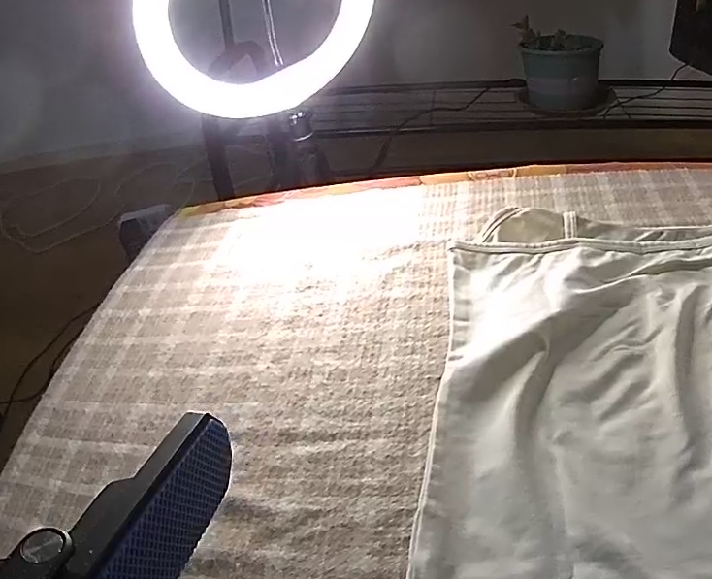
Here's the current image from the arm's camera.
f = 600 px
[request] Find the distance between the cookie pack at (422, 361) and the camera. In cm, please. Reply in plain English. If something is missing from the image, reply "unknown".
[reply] unknown
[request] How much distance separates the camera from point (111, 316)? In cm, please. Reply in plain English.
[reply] Maybe 53.5 centimetres.
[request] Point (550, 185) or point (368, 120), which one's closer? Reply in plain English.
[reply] Closer: point (550, 185)
